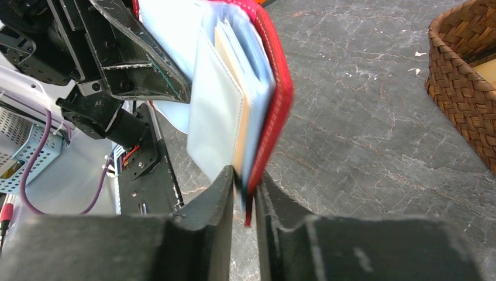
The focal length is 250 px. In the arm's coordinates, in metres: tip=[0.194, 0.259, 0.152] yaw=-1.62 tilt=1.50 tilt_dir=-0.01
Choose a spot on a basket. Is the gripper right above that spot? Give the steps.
Basket: at (462, 29)
Where the gripper would land: (244, 169)
Error right in the image ~ 0.167 m
Error up in the image ~ 0.131 m
Image right, in the arm's axes = (cos(yaw), sin(yaw)) = (cos(-1.62), sin(-1.62)) = (-0.049, -0.999)
Image up, in the arm's axes = (-sin(yaw), cos(yaw)) = (0.999, -0.049)
Move = error right * image right + error up * image up = 0.167 * (-0.049, -0.999) + 0.131 * (0.999, -0.049) = (0.123, -0.173) m
New position = tip + move = (0.194, 0.259) + (0.123, -0.173) = (0.317, 0.086) m
Length of the move = sqrt(0.123**2 + (-0.173)**2) = 0.212 m
Lined up (within 0.02 m)? 0.212 >= 0.02, so no
